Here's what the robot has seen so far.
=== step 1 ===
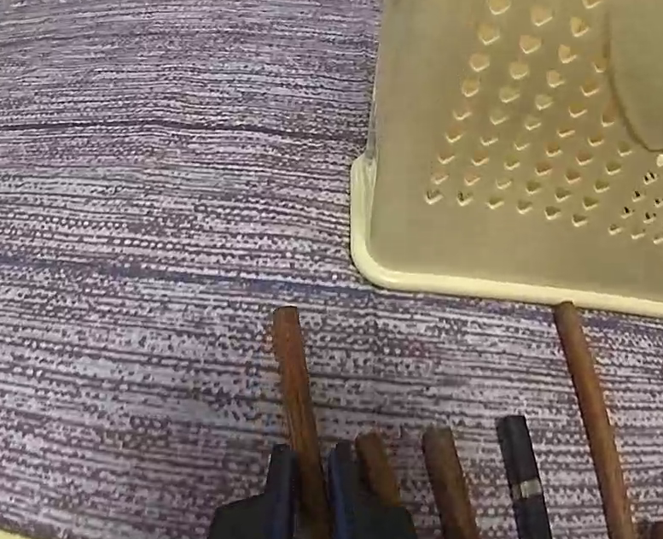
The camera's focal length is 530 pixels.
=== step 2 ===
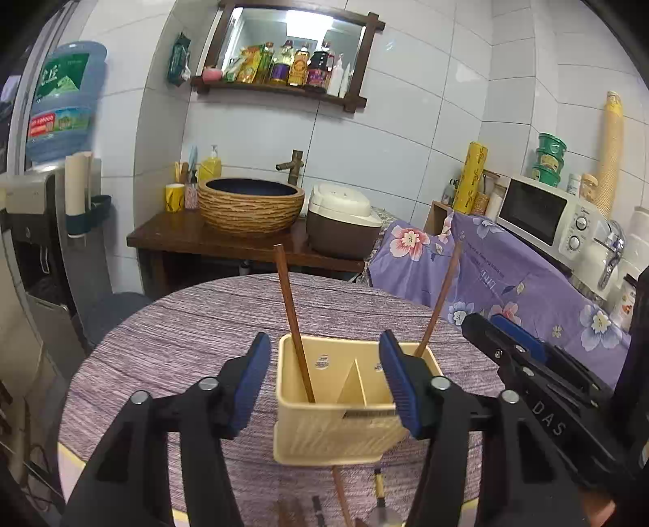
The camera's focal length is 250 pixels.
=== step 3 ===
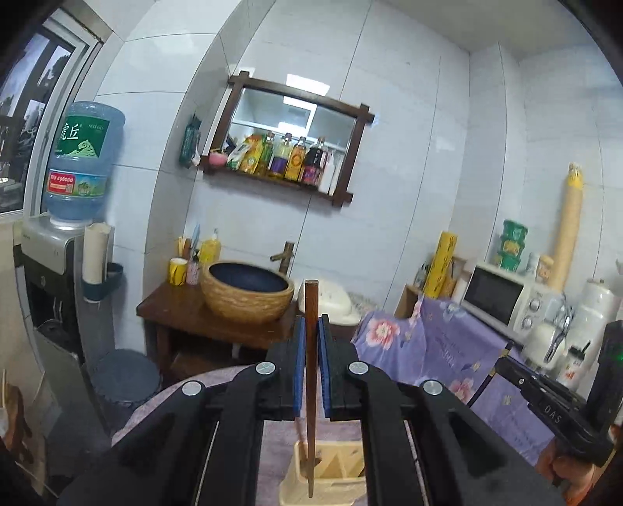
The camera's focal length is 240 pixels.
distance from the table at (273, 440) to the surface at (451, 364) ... 32.2 inches
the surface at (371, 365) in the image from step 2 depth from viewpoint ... 9.1 inches
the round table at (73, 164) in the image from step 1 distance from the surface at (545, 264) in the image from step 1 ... 6.8 inches
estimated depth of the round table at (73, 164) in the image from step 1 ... 7.2 inches
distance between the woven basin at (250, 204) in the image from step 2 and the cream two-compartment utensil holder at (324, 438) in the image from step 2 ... 25.2 inches
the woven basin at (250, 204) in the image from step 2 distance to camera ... 26.7 inches
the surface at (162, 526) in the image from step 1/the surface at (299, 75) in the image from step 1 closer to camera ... The surface at (162, 526) in the image from step 1
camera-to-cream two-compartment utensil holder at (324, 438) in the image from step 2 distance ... 7.2 inches
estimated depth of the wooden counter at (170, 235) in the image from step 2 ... 26.7 inches
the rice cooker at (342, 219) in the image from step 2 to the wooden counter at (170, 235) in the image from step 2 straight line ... 21.4 inches
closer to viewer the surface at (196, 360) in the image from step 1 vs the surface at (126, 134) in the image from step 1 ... The surface at (196, 360) in the image from step 1
